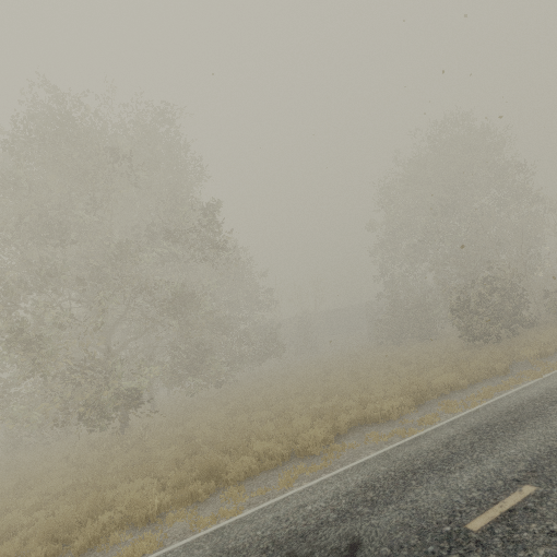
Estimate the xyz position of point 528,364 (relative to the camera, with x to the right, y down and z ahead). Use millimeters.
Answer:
(10497, 3619, 14434)

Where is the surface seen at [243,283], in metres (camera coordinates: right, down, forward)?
(-3.31, 0.51, 33.16)

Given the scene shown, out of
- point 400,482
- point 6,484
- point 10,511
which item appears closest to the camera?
point 400,482

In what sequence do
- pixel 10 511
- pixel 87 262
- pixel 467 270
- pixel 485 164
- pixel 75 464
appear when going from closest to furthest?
pixel 10 511 < pixel 75 464 < pixel 87 262 < pixel 467 270 < pixel 485 164

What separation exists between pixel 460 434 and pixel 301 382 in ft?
51.4

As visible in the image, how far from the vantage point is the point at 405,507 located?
576 cm

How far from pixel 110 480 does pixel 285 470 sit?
5546mm

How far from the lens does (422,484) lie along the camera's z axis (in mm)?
6375

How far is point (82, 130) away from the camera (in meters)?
16.0

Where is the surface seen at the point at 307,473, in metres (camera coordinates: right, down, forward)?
(0.73, 4.85, 8.63)

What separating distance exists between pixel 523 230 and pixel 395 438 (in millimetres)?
23509

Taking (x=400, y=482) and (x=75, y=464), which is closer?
(x=400, y=482)

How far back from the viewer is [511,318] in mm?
21610

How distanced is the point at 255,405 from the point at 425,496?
13.3 m

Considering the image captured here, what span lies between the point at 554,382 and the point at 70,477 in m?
16.5

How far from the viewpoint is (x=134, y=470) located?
11165mm

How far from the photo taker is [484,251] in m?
26.5

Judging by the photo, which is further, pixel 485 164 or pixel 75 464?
pixel 485 164

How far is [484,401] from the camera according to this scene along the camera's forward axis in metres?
10.4

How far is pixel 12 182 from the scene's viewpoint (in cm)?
1525

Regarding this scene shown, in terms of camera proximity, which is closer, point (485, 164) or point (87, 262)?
point (87, 262)

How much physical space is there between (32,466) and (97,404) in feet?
20.1

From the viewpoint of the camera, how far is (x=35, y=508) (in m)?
10.1
